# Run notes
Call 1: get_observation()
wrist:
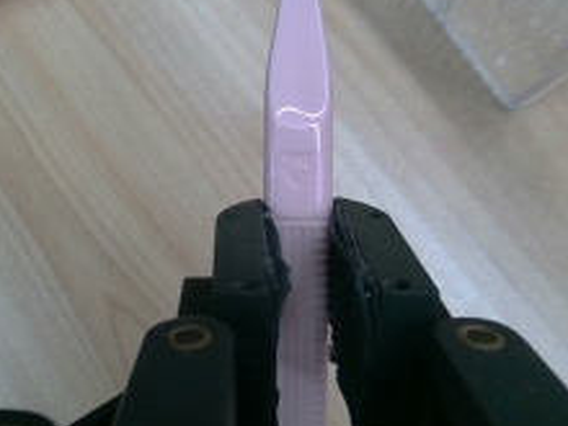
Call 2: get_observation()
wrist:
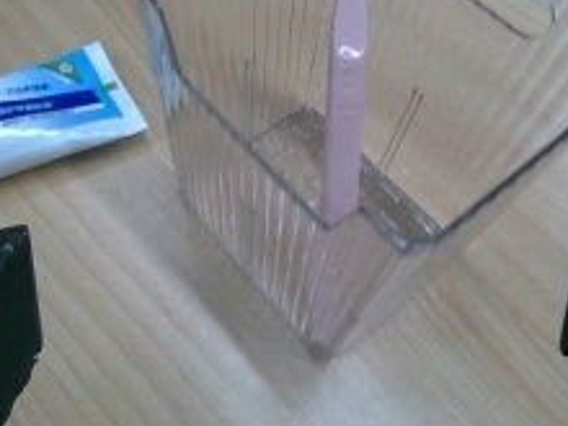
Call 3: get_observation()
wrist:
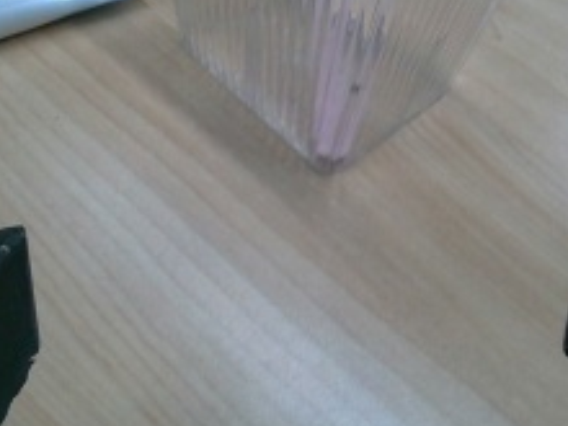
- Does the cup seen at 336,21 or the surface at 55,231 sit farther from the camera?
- the surface at 55,231
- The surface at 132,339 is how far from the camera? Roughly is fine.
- approximately 18 centimetres
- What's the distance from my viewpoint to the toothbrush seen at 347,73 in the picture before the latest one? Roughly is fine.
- approximately 18 centimetres
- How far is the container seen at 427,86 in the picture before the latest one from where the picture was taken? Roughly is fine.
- approximately 21 centimetres
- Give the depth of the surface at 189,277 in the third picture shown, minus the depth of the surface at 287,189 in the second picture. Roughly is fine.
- 5 centimetres
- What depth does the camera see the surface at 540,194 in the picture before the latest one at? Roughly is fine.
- approximately 26 centimetres
